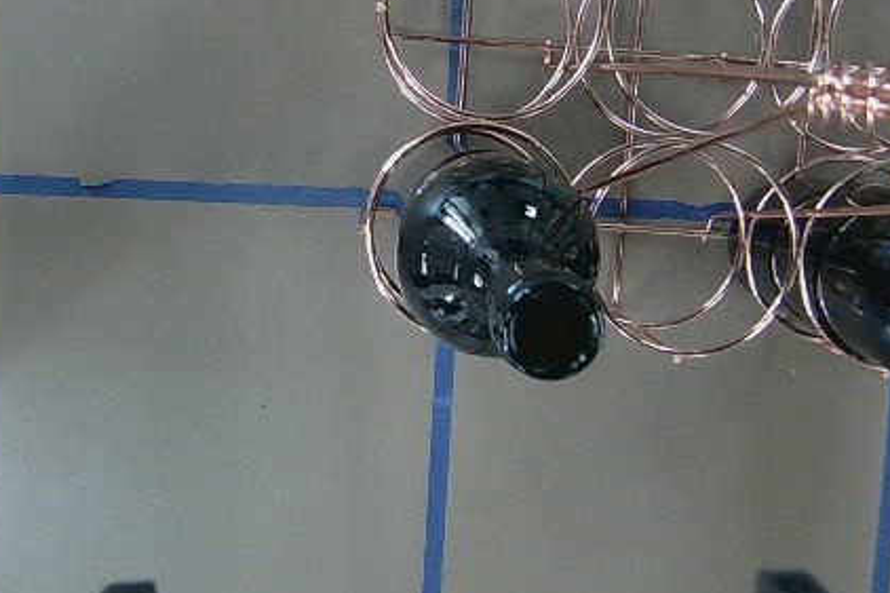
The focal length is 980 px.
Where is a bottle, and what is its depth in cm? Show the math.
Pixel: (496, 237)
Edge pixels: (474, 353), (544, 167)
Size in the image = sqrt((544 - 474)**2 + (353 - 167)**2) = 199 px
True size ~ 7.0 cm
Depth = focal length * true size / size in the image = 980 * 7.0 / 199 = 34.5 cm
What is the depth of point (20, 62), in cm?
49.2
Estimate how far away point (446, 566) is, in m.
0.515
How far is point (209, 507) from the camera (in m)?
0.511
